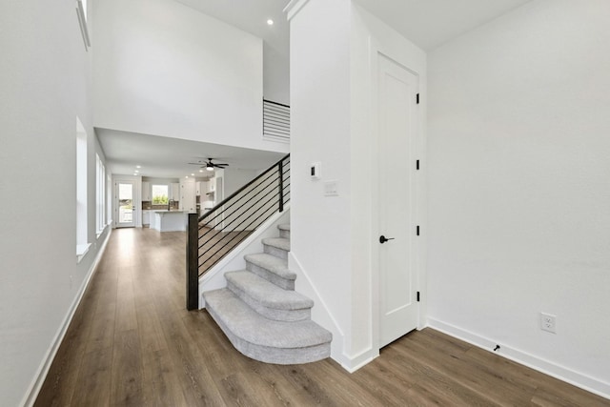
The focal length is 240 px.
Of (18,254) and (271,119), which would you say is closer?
(18,254)

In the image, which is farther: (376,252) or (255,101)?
(255,101)

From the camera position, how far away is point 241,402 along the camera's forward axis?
1.51 metres

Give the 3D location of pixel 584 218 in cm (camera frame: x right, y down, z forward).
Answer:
(192, 10, 168)

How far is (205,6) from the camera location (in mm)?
4688

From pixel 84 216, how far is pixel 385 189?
3872mm

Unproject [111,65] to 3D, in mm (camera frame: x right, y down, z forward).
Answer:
(-3201, -2281, 4043)

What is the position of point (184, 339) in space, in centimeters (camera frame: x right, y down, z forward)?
(-109, 123, 221)

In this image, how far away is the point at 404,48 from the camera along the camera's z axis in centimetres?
230

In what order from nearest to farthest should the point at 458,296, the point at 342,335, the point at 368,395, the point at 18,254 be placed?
the point at 18,254, the point at 368,395, the point at 342,335, the point at 458,296

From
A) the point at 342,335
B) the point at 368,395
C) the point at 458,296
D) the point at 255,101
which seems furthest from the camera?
the point at 255,101

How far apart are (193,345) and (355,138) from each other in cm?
221

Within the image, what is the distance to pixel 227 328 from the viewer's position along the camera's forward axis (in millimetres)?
2227

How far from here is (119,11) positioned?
4.12 meters

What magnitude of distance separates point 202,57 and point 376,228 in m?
4.95

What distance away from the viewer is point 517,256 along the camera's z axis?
77.7 inches

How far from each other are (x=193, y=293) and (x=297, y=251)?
4.55ft

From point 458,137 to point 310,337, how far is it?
2.23 meters

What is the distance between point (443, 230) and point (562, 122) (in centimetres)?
118

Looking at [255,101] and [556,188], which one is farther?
[255,101]

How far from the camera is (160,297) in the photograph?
123 inches

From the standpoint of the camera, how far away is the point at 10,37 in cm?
127

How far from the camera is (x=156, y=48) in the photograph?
4.42 metres
